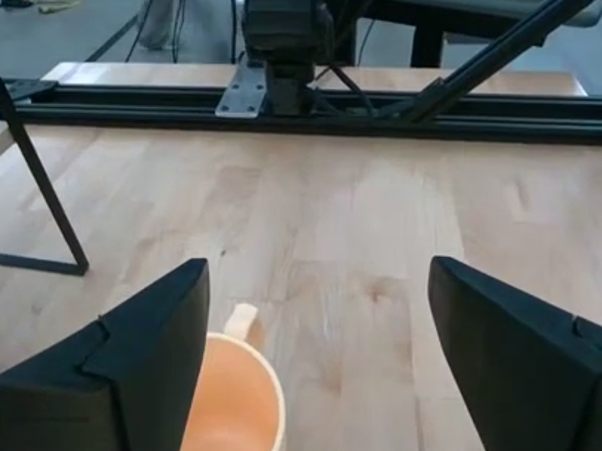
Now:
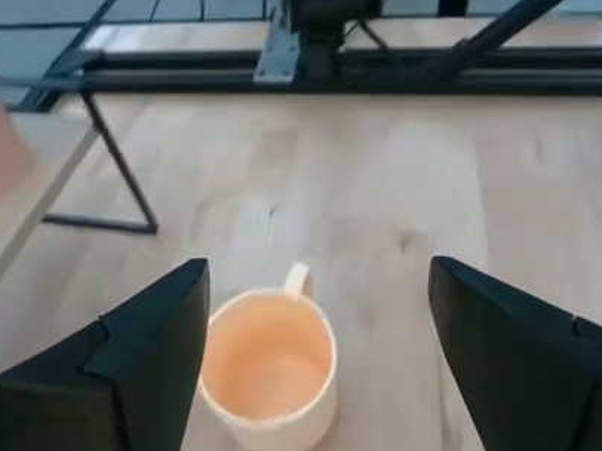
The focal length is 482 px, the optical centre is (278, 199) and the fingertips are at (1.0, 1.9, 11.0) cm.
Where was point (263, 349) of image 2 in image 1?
[200, 415]
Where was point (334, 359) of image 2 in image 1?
[280, 422]
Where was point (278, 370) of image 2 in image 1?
[216, 443]
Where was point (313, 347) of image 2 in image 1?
[259, 411]
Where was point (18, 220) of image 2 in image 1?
out of view
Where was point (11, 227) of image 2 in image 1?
out of view
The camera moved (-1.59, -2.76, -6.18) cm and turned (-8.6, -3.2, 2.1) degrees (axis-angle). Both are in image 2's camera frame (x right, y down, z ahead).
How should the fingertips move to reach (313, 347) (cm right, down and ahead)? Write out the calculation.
Match in image 1: (259, 411)
Lens distortion: small
Without the rotation = (259, 411) rotated by (8.6, 3.2, -2.1) degrees = (292, 329)
Shift in x = 292 - 313 = -21 px
Pixels from centre = 292 - 278 = 14 px
Depth = (focal length * move right - pixels from centre * move ahead) / shift = (482 * (-1.59) - 14 * (-6.18)) / (-21) = (-766.38 - (-86.52)) / (-21) = -679.86 / (-21) = 32.4 cm
Right of the camera = (x - centre x) * depth / focal length = (313 - 278) * 32.4 / 482 = 2.4 cm
Down from the camera = (y - centre y) * depth / focal length = (347 - 199) * 32.4 / 482 = 9.9 cm
Offset = (right, down, depth) - fingertips = (2.4, 9.9, 32.4) - (1.0, 1.9, 11.0) = (1.4, 8.0, 21.4) cm
Between the fingers? no
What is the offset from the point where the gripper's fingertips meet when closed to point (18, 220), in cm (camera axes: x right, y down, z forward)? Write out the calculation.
Match in image 1: out of view, so can't triangulate
Depth ~ 30.7 cm
Right of the camera ~ -16.7 cm
Down from the camera ~ 1.4 cm
Offset = (right, down, depth) - fingertips = (-16.7, 1.4, 30.7) - (1.0, 1.9, 11.0) = (-17.7, -0.5, 19.7) cm
Between the fingers? no
